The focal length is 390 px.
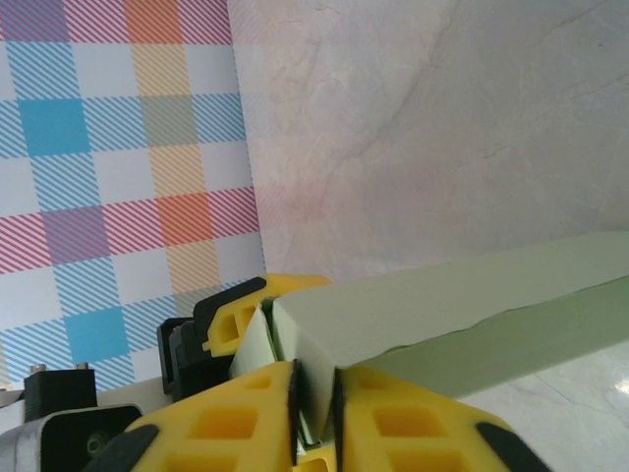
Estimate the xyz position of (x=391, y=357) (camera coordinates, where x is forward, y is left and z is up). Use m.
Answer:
(0.085, -0.018, -0.026)

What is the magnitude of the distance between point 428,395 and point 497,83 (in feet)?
0.60

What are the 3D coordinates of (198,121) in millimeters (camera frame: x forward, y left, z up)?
(691, 201, 208)

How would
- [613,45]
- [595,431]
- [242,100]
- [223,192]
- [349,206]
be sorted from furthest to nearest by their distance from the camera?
[223,192] > [242,100] > [349,206] > [595,431] > [613,45]

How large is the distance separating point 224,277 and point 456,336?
0.67 meters

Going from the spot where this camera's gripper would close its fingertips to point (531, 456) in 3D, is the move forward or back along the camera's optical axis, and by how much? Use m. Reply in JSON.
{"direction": "back", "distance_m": 0.039}

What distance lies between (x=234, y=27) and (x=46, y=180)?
389 millimetres

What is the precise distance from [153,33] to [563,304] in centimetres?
73.9

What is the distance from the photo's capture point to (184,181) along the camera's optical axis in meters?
0.69

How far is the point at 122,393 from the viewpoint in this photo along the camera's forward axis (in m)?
0.16

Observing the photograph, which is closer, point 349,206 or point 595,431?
point 595,431

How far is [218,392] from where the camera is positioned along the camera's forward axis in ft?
0.24

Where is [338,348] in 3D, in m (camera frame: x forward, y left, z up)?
(0.081, -0.006, -0.023)

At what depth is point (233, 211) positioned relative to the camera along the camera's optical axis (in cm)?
72.6

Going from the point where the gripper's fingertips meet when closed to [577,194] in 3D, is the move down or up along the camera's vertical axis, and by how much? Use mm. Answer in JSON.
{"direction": "up", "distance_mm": 54}

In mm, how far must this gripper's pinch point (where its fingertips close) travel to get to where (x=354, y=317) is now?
18

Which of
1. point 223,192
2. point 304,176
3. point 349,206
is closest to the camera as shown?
point 349,206

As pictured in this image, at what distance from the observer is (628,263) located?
4.82 inches

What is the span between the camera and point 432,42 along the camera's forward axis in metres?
0.23

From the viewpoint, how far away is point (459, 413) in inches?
2.56

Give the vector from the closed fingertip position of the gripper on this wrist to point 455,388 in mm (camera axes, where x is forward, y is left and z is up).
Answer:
(11, -38, -6)

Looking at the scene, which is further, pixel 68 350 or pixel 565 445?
pixel 68 350

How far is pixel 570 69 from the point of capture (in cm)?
16.4

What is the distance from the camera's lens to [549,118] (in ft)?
0.57

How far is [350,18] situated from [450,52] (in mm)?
124

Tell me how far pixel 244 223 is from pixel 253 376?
66.7 cm
